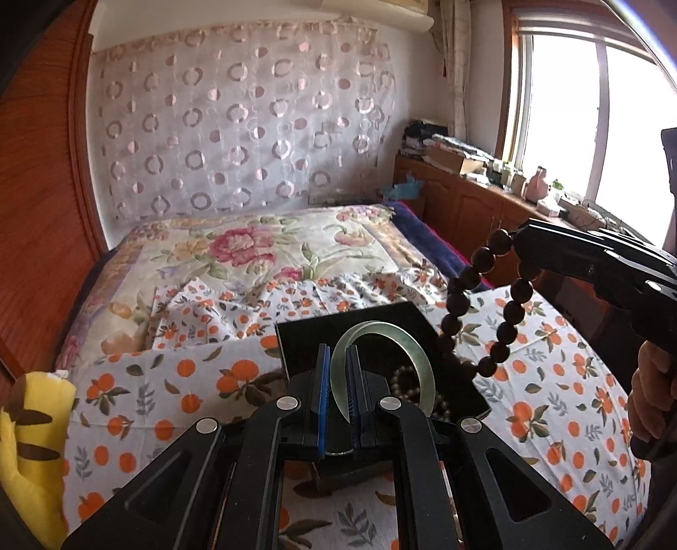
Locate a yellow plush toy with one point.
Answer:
(34, 444)

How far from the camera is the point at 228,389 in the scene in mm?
210

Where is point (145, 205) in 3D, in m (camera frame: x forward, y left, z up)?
(1.498, 1.452, 0.622)

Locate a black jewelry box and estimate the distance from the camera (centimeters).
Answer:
(305, 338), 21.3 centimeters

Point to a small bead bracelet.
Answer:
(406, 380)

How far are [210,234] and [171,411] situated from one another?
3.326 ft

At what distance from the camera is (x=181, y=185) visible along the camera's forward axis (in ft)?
5.07

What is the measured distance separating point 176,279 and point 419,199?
166.1 centimetres

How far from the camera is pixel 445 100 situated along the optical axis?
1.62 metres

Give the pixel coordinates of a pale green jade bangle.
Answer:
[376,328]

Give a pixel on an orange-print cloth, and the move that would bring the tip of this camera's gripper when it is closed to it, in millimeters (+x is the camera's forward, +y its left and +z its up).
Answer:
[169,398], offset (60, 157, -68)

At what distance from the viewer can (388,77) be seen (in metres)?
1.54

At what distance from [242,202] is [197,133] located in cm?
65.8

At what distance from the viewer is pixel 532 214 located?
101.3 centimetres

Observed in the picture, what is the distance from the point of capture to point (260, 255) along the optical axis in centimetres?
92.1

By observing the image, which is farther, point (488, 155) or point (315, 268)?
point (488, 155)

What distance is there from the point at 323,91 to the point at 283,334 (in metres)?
1.95

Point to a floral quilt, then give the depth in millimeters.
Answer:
(237, 250), 946 millimeters

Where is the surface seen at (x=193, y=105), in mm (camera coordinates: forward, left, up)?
(1242, 989, 1243)

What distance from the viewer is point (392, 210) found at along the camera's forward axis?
4.348 feet

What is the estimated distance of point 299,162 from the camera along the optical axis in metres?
1.80

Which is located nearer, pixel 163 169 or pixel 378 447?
pixel 378 447

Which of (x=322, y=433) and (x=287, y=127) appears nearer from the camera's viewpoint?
(x=322, y=433)
